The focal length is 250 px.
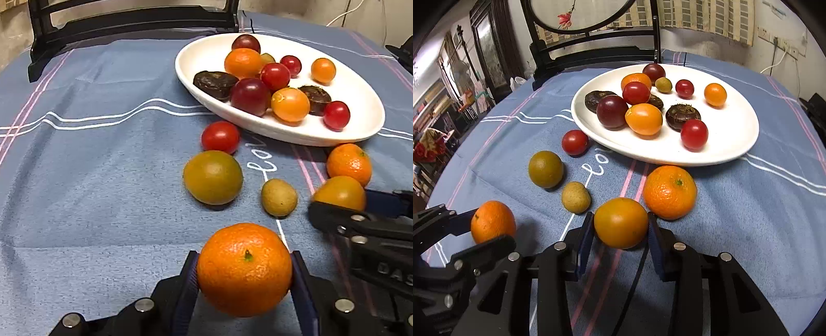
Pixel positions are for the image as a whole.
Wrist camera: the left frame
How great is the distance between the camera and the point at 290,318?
126 mm

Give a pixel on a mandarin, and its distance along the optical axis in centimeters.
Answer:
[244, 269], 9.2 centimeters

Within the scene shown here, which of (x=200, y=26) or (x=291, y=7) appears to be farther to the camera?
(x=291, y=7)

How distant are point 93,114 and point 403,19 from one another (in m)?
1.523

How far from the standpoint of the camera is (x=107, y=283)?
0.137 meters

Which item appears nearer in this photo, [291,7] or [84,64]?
[84,64]

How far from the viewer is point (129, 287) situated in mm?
137

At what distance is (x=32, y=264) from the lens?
13.7 centimetres

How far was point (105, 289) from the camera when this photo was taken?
134 mm

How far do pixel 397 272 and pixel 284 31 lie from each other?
0.554 metres

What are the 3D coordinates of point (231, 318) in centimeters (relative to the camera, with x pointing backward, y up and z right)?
(-12.6, -8.7, 1.3)

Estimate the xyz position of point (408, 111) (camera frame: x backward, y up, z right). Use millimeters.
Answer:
(-316, 109, 335)

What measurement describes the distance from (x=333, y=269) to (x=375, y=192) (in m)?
0.069

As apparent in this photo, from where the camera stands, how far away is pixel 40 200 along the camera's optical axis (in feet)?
0.568

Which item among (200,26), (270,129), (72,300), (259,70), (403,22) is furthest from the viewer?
(403,22)

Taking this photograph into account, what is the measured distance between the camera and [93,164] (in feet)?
0.659

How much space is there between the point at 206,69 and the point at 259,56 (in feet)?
0.230

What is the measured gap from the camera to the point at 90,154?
0.209 m

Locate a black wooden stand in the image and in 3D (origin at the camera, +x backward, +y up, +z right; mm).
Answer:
(133,13), at (-358, 263, -132)
